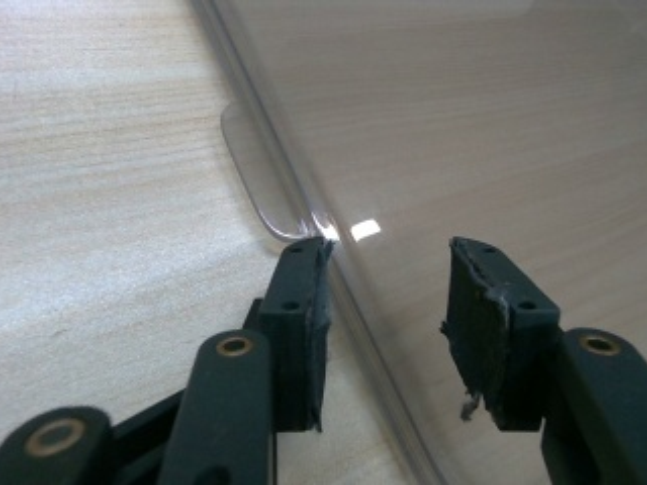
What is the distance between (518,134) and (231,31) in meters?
0.111

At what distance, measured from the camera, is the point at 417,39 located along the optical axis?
16.9 centimetres

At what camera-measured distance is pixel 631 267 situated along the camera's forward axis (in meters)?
0.161

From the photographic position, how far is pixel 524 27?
20.1 cm

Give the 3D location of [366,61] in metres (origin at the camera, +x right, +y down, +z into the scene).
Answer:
(0.015, -0.063, 0.151)

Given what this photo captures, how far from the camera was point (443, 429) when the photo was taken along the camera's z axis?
0.094m

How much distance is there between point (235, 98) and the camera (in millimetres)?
116

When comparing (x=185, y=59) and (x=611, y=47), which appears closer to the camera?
(x=185, y=59)

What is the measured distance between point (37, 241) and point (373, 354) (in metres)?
0.079

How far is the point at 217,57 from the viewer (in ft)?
0.399

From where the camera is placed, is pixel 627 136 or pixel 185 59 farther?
pixel 627 136

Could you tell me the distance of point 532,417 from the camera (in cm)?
6.6

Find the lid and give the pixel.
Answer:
[534,132]

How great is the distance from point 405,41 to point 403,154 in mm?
61

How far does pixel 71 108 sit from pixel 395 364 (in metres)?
0.102

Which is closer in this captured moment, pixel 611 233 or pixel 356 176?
pixel 356 176

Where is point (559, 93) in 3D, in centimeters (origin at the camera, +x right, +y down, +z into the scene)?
(10.5, -6.6, 18.7)

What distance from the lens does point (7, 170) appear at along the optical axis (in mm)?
105
